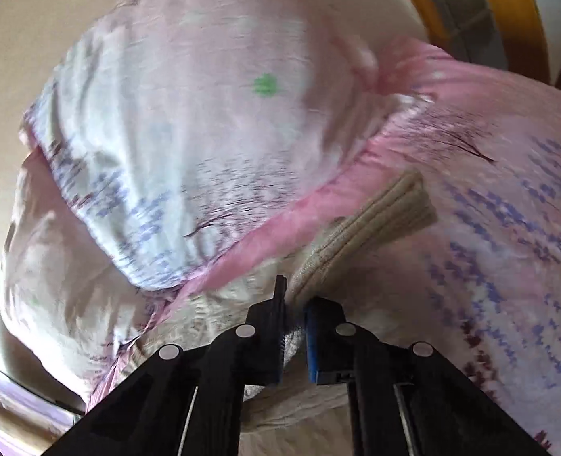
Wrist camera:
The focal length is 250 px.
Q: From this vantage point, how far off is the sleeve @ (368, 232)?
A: About 9.9 cm
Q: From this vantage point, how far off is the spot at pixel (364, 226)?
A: About 9.9 cm
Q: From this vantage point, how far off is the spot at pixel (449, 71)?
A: About 24.1 cm
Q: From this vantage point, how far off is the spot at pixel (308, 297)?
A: About 10.0 cm
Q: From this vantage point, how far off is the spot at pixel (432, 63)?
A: About 27.3 cm
